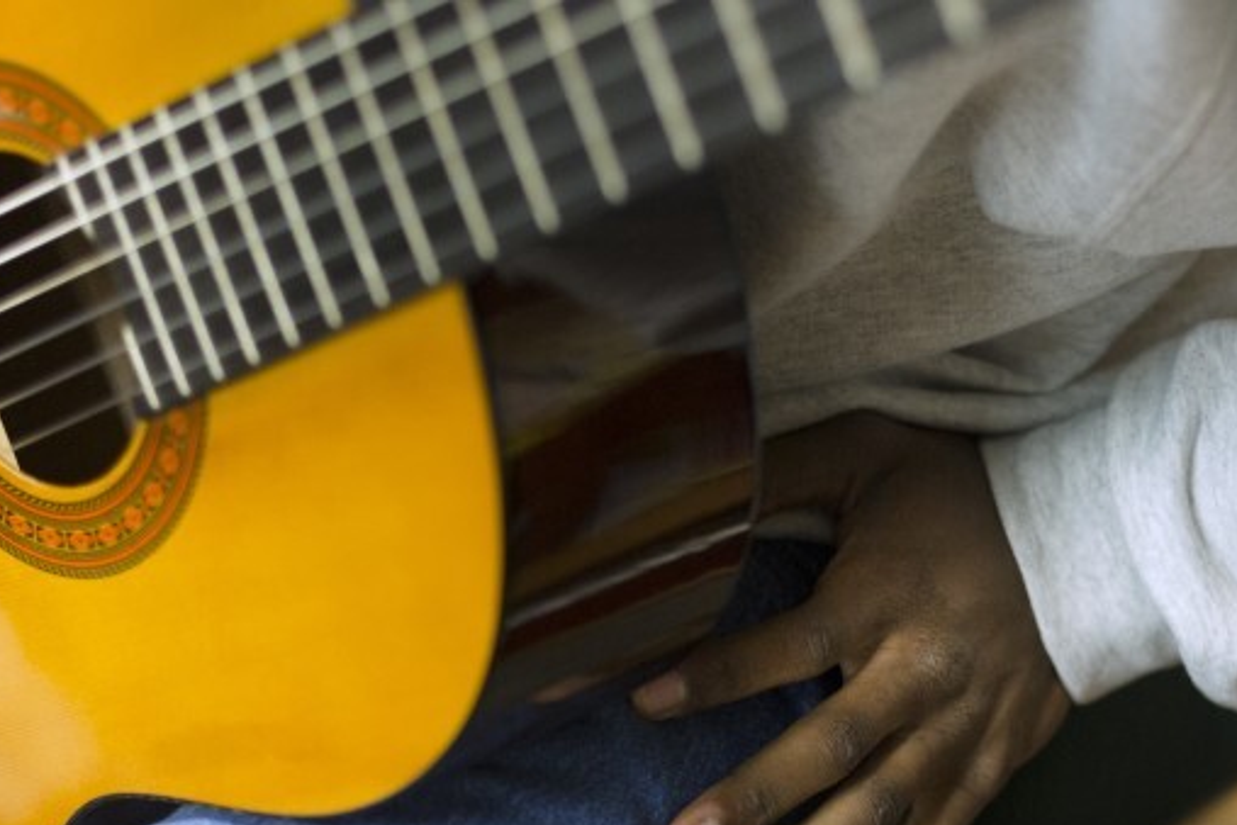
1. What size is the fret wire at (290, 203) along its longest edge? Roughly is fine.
6 cm
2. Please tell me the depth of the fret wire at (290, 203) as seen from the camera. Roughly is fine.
63 cm
